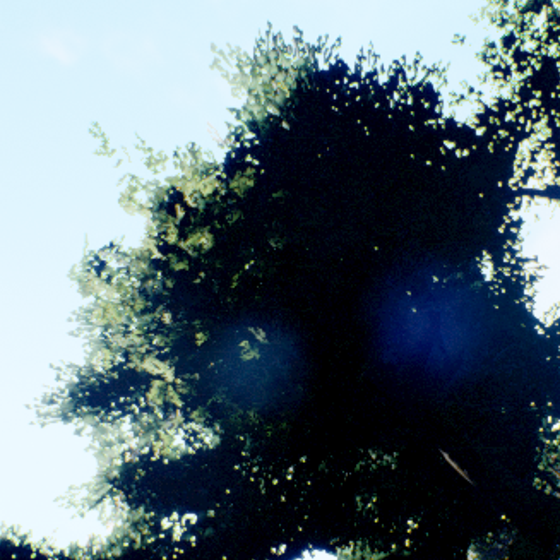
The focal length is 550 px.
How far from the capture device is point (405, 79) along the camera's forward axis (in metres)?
24.1

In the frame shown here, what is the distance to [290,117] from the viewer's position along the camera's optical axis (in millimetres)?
24933

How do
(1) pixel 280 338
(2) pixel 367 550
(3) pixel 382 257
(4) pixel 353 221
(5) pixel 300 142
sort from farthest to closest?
(2) pixel 367 550 → (3) pixel 382 257 → (4) pixel 353 221 → (5) pixel 300 142 → (1) pixel 280 338

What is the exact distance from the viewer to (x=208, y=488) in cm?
2907

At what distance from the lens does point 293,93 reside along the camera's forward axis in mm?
25566

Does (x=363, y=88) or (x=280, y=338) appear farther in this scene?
(x=363, y=88)

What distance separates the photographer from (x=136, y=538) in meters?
32.3

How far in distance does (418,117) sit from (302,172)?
5843 millimetres

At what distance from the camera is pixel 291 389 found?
2832 cm

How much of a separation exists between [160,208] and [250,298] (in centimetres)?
904

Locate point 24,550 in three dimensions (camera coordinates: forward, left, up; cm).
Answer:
(3157, 1458, -1566)

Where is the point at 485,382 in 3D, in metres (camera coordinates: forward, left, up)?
(37.73, -14.92, -7.41)

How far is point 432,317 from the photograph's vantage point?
2978cm

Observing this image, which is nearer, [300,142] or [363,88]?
[300,142]

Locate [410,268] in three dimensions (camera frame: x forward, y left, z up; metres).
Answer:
(30.52, -7.42, 0.62)

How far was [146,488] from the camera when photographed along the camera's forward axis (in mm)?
27967

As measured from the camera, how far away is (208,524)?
98.1 feet

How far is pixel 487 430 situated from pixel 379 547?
12.5 m

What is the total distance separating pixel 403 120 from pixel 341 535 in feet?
71.0

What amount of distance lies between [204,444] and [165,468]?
2544 millimetres

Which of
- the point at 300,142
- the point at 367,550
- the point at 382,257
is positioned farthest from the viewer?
the point at 367,550

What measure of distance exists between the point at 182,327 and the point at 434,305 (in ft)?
41.6

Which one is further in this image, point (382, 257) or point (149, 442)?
point (382, 257)
